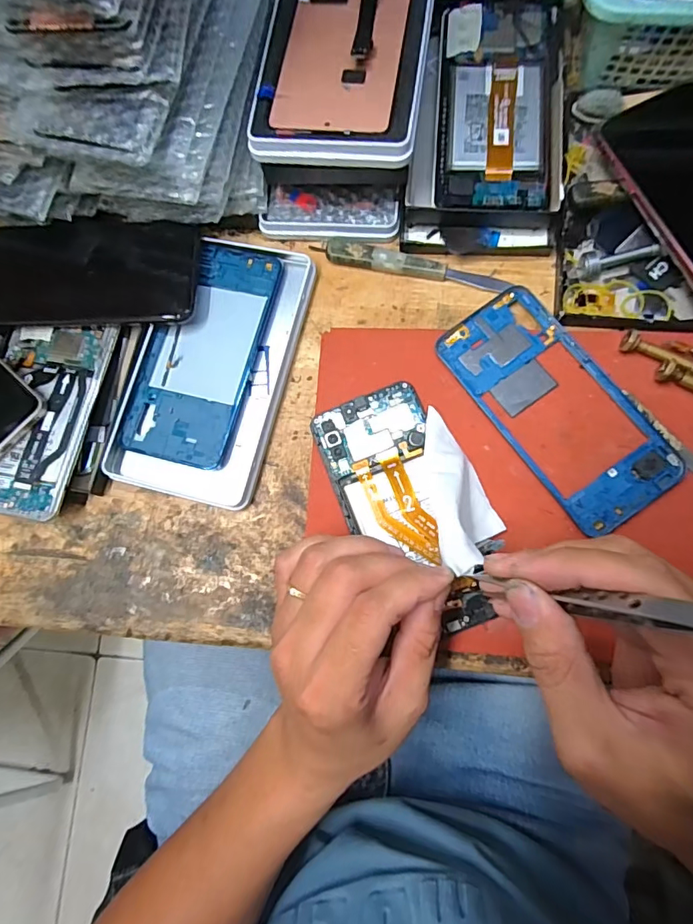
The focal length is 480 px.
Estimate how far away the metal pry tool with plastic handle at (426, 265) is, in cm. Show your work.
Edge pixels: (323, 248), (509, 283)
Real span across the view ≈ 13.0 cm
Span in the image = sqrt((509 - 323)^2 + (283 - 248)^2) = 189 px
Depth = focal length * real span / span in the image = 480 * 13.0 / 189 = 33.0 cm
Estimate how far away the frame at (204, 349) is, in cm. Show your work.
Edge pixels: (233, 247), (167, 461)
Real span across the view ≈ 15.3 cm
Span in the image = sqrt((233 - 167)^2 + (461 - 247)^2) = 224 px
Depth = focal length * real span / span in the image = 480 * 15.3 / 224 = 32.8 cm
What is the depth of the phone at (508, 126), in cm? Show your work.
Edge pixels: (501, 0), (490, 209)
Real span across the view ≈ 14.3 cm
Span in the image = sqrt((501 - 490)^2 + (209 - 0)^2) = 209 px
Depth = focal length * real span / span in the image = 480 * 14.3 / 209 = 32.8 cm
